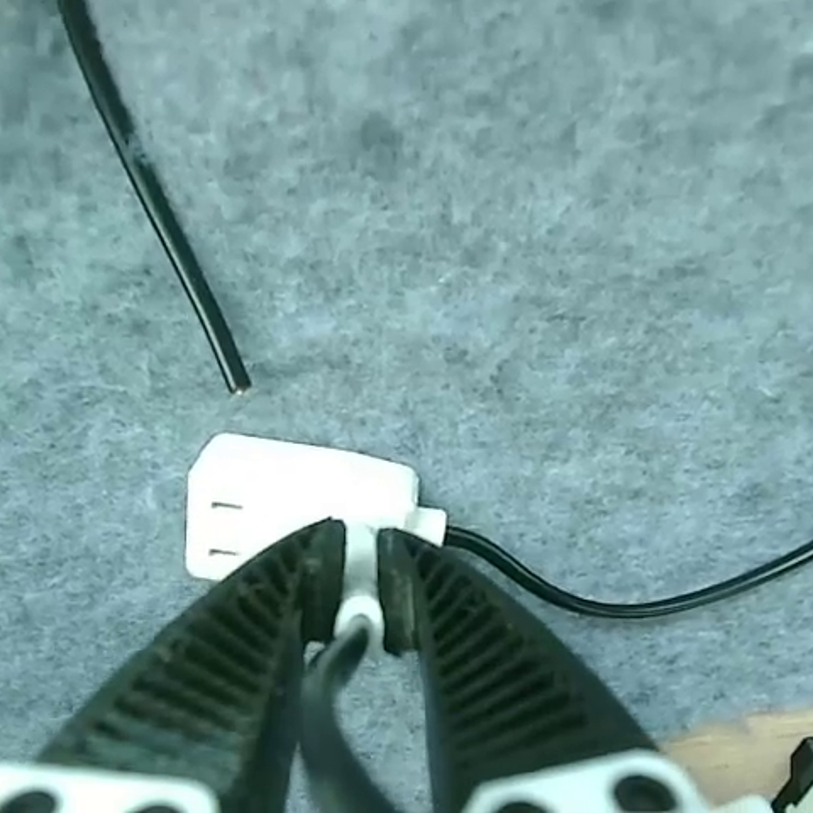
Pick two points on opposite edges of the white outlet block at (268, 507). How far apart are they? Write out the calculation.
True span: about 5.0 cm
Opposite edges: (187, 507), (417, 507)
Span in the image = 417 - 187 = 230 px
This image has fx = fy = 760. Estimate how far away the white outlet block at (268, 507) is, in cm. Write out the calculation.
Distance = focal length * true span / span in the image = 760 * 5.0 / 230 = 16.5 cm
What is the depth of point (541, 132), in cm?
14.9
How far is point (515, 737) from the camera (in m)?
0.083
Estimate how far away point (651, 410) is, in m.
0.168
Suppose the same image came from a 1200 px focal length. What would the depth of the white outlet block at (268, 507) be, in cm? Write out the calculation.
Distance = focal length * true span / span in the image = 1200 * 5.0 / 230 = 26.1 cm
